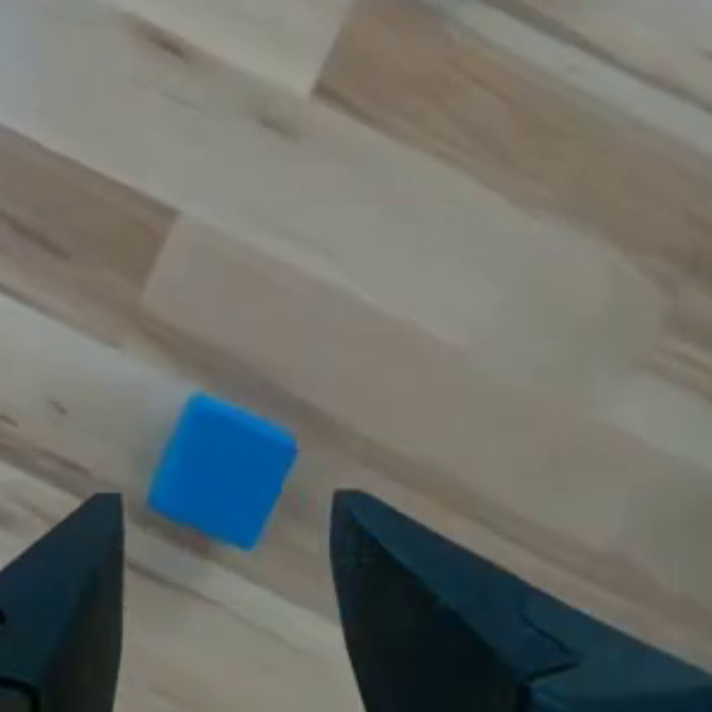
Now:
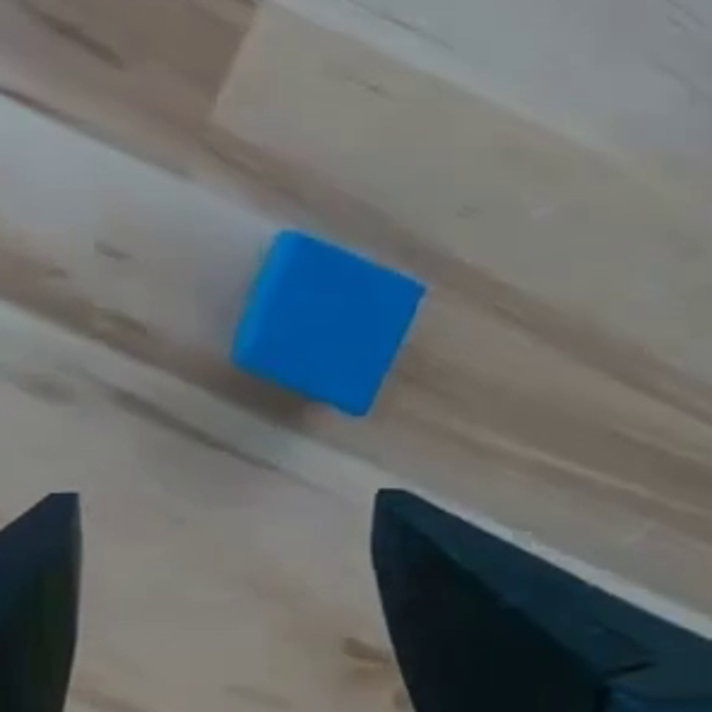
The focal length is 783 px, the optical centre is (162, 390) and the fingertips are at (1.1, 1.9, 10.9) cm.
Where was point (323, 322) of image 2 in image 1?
[217, 469]
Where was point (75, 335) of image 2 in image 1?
[27, 475]
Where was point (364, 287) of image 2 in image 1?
[254, 438]
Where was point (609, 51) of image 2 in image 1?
[452, 265]
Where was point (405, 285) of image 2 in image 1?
[285, 436]
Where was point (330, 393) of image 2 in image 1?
[224, 530]
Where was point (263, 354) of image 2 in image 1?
[175, 493]
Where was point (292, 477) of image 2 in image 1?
[197, 597]
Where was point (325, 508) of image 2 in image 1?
[225, 624]
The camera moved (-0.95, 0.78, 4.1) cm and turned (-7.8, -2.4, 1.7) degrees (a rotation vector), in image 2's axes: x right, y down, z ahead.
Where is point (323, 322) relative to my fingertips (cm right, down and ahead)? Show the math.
In image 1: (217, 469)
Lens distortion: small
Corrected for the turn = (217, 469) rotated by (7.8, 2.4, -1.7) degrees = (251, 360)
Disparity in x = 251 - 323 = -72 px
Pixels from centre = 251 - 162 = 89 px
Depth = (focal length * move right - pixels from centre * move ahead) / disparity = (783 * (-0.95) - 89 * 4.1) / (-72) = (-743.85 - 364.9) / (-72) = -1108.75 / (-72) = 15.4 cm
Right of the camera = (x - centre x) * depth / focal length = (323 - 162) * 15.4 / 783 = 3.2 cm
Down from the camera = (y - centre y) * depth / focal length = (322 - 390) * 15.4 / 783 = -1.3 cm
Offset = (right, down, depth) - fingertips = (3.2, -1.3, 15.4) - (1.1, 1.9, 10.9) = (2.1, -3.2, 4.5) cm
Between the fingers? no
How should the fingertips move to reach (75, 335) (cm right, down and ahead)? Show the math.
In image 1: (27, 475)
Lens distortion: small
Corrected for the turn = (27, 475) rotated by (7.8, 2.4, -1.7) degrees = (62, 371)
Disparity in y = 371 - 335 = 36 px
Pixels from centre = 371 - 390 = -19 px
Depth = (focal length * move down - pixels from centre * move ahead) / disparity = (783 * 0.78 - (-19) * 4.1) / 36 = (610.74 - (-77.9)) / 36 = 688.64 / 36 = 19.1 cm
Right of the camera = (x - centre x) * depth / focal length = (75 - 162) * 19.1 / 783 = -2.1 cm
Down from the camera = (y - centre y) * depth / focal length = (335 - 390) * 19.1 / 783 = -1.3 cm
Offset = (right, down, depth) - fingertips = (-2.1, -1.3, 19.1) - (1.1, 1.9, 10.9) = (-3.2, -3.2, 8.2) cm
Between the fingers? no
